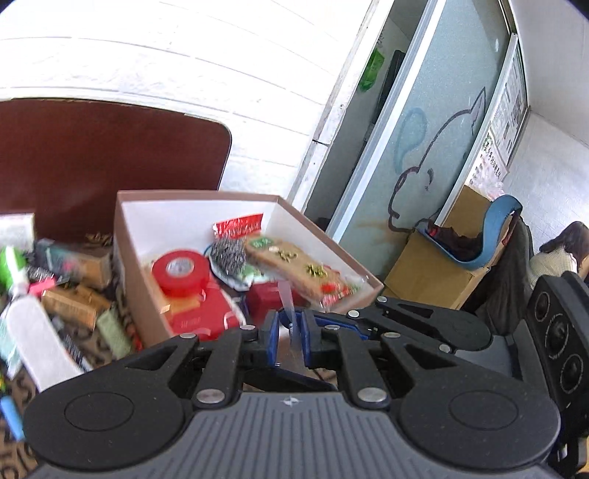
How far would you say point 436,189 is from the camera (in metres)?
1.00

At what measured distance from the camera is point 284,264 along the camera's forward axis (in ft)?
1.30

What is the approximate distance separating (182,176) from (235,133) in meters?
0.13

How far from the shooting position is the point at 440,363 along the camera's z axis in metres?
0.07

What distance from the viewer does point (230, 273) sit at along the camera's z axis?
0.37m

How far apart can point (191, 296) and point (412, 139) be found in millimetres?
735

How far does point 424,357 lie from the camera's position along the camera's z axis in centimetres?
7.7

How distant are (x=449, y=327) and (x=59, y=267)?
1.383ft

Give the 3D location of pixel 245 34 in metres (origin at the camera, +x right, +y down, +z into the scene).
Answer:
(-0.072, -0.346, 0.337)

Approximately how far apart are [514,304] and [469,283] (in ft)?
1.71

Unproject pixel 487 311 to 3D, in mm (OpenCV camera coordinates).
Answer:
(1057, 332, 1160)

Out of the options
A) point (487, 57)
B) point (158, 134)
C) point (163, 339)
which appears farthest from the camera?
point (487, 57)

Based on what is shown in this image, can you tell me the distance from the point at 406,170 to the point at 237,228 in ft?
1.95

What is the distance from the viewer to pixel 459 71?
2.108 feet

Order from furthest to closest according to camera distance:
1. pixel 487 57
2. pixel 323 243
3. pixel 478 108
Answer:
pixel 478 108 > pixel 487 57 > pixel 323 243

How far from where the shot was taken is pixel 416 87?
1.905ft

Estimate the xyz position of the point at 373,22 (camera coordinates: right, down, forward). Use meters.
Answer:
(0.175, -0.480, 0.410)

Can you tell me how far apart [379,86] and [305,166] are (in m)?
1.56

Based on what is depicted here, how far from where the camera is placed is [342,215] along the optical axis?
2.315 feet

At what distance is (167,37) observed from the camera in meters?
0.28

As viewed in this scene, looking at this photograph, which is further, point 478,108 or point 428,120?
point 478,108

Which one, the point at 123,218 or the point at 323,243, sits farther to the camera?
the point at 323,243

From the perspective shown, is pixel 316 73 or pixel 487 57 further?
pixel 487 57
